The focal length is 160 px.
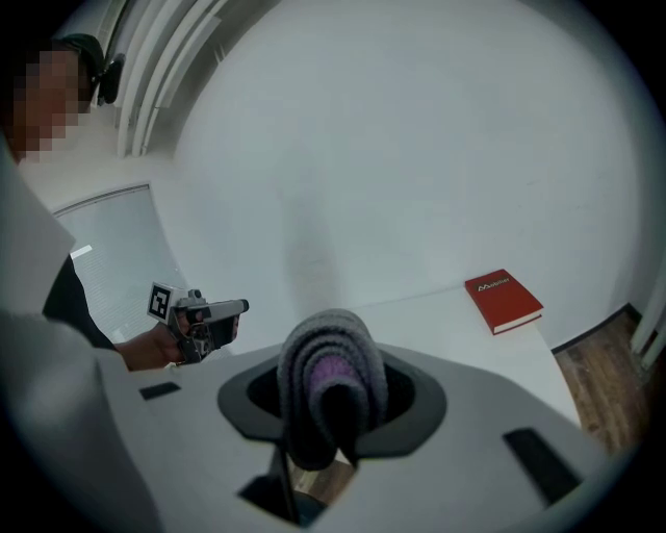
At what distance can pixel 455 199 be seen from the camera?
0.43m

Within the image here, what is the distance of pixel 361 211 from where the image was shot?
57.9 cm

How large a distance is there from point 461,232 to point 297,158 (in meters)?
0.70

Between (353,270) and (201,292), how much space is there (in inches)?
50.19

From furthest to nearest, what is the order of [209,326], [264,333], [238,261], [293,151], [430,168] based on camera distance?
[264,333] → [238,261] → [293,151] → [430,168] → [209,326]

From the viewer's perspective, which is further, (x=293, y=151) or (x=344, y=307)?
(x=344, y=307)

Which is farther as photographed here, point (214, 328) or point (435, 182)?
point (435, 182)

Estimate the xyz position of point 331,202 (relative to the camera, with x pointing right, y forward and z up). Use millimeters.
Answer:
(-9, 610, 245)

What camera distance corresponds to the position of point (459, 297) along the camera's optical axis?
0.48 metres

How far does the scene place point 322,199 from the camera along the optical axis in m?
0.62

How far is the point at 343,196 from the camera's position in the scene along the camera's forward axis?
581mm

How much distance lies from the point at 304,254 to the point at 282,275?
0.22 meters

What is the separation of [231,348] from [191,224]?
1178 mm

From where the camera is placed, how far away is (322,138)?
1.703 feet

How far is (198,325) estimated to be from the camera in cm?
21.8

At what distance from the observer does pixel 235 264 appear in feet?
3.34

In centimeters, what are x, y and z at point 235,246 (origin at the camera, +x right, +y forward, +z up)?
(-65.5, 94.9, 11.2)
